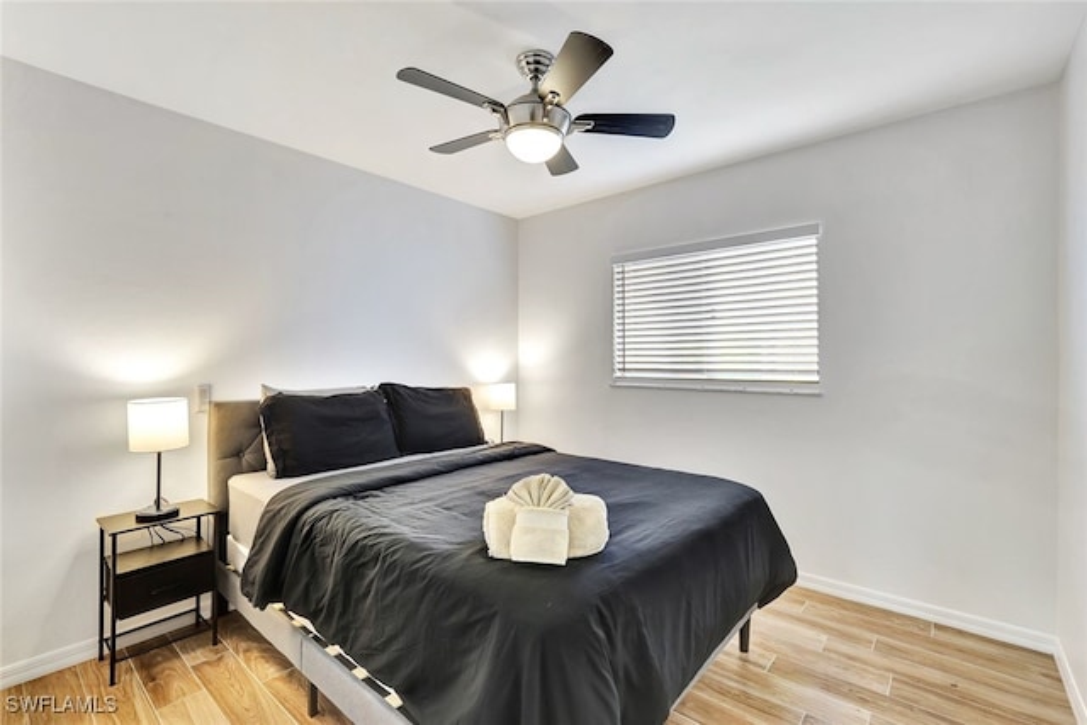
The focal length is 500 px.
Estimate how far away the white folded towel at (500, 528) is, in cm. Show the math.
Opposite edges: (502, 496), (495, 558)
Physical size ≈ 18.5 cm
Size in pixels = sqrt((502 - 495)^2 + (558 - 496)^2) = 62 px
Distance from the camera = focal length * physical size / size in pixels = 500 * 18.5 / 62 = 149.2 cm
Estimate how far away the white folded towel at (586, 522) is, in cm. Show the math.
Opposite edges: (589, 494), (588, 556)
Physical size ≈ 18.7 cm
Size in pixels = sqrt((589 - 588)^2 + (556 - 494)^2) = 62 px
Distance from the camera = focal length * physical size / size in pixels = 500 * 18.7 / 62 = 150.8 cm
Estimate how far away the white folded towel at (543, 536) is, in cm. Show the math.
Opposite edges: (510, 536), (569, 536)
Physical size ≈ 16.7 cm
Size in pixels = 569 - 510 = 59 px
Distance from the camera = focal length * physical size / size in pixels = 500 * 16.7 / 59 = 141.5 cm
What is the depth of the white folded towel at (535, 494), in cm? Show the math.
Opposite edges: (509, 488), (573, 495)
Physical size ≈ 19.9 cm
Size in pixels = sqrt((573 - 509)^2 + (495 - 488)^2) = 64 px
Distance from the camera = focal length * physical size / size in pixels = 500 * 19.9 / 64 = 155.5 cm
